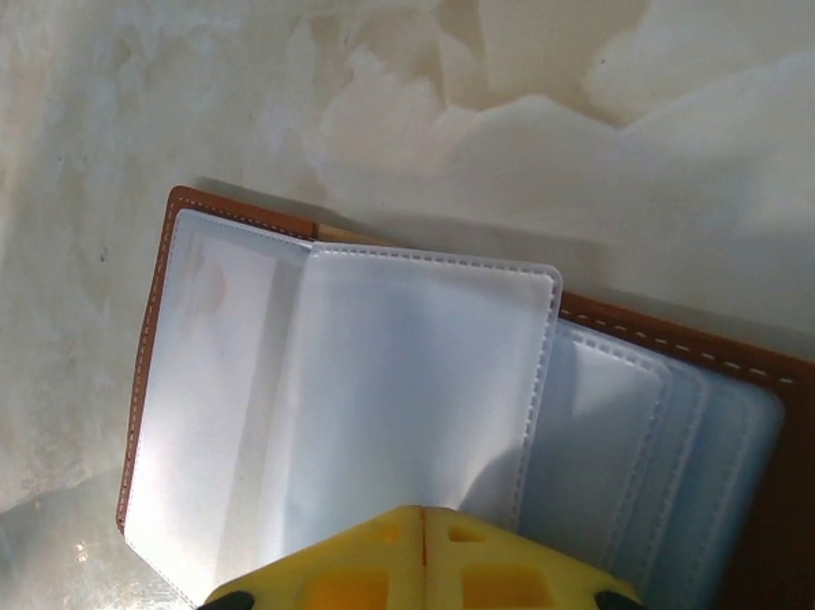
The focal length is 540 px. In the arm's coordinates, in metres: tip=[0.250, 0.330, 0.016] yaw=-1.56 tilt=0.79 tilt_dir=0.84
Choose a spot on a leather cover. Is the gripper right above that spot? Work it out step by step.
Leather cover: at (802, 451)
Going straight down, the gripper lands at: (448, 524)
Error right in the image ≈ 0.055 m
Error up in the image ≈ 0.019 m
Image right, in the arm's axes = (cos(yaw), sin(yaw)) = (cos(-1.56), sin(-1.56)) = (0.011, -1.000)
Image up, in the arm's axes = (-sin(yaw), cos(yaw)) = (1.000, 0.011)
Move = error right · image right + error up · image up = 0.055 · (0.011, -1.000) + 0.019 · (1.000, 0.011) = (0.020, -0.055) m
Goal = tip + move = (0.250, 0.330) + (0.020, -0.055) = (0.270, 0.275) m
Distance to move = √(0.020² + (-0.055)²) = 0.059 m
Lined up (within 0.02 m)? 0.059 ≥ 0.02, so no
